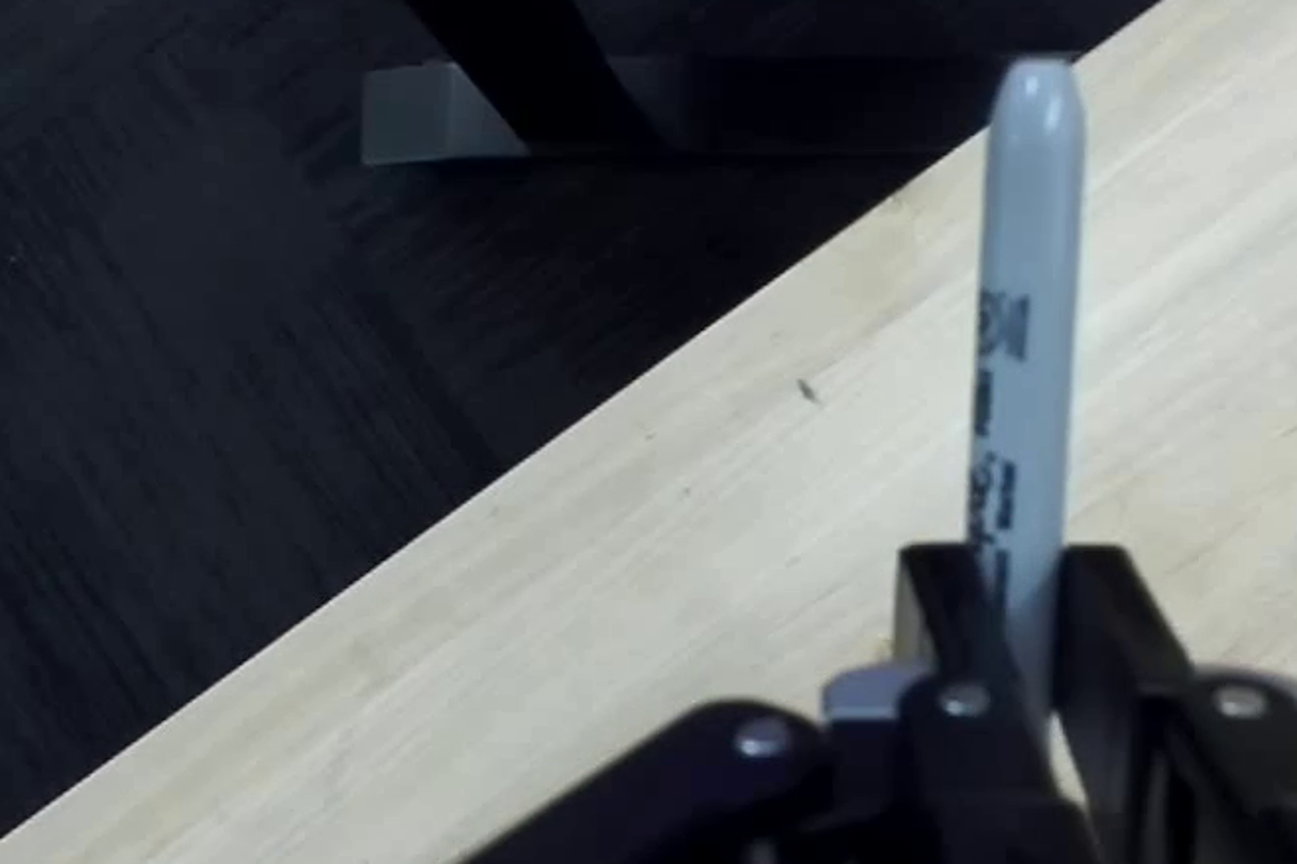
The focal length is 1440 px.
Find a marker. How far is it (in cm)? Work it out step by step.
Pixel: (1038, 121)
Edge pixels: (975, 390), (1071, 395)
Size in pixels = √((1071 - 975)² + (395 - 390)²) = 96 px
True size ≈ 1.1 cm
Distance = focal length · true size / size in pixels = 1440 · 1.1 / 96 = 16.5 cm
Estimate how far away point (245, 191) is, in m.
1.289
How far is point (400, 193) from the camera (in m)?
1.275
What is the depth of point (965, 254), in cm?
33.9
